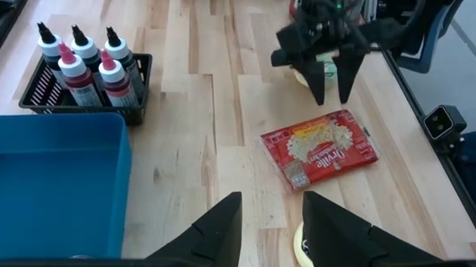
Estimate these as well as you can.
> How far is the small dark bottle seen at (117, 49) from the tool's pointing line, up or down, in the wrist camera image?
Up: 63 mm
> How far away along the pointing direction is the blue tray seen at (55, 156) from the gripper fingertips?
About 249 mm
> Tell me the distance from the camera to the small dark bottle seen at (117, 49).
About 353 mm
> How deep is the red snack bag seen at (320, 147) relative to the fingertips, in the gripper's pointing direction?
About 291 mm
> need to line the fingers up with the blue tray, which way, left or right?
Left
> is the gripper right of the small dark bottle seen at (117, 49)
Reply YES or NO.
YES
> For alignment with the red snack bag seen at (320, 147), what lateral step should the arm take?
Right: 96 mm
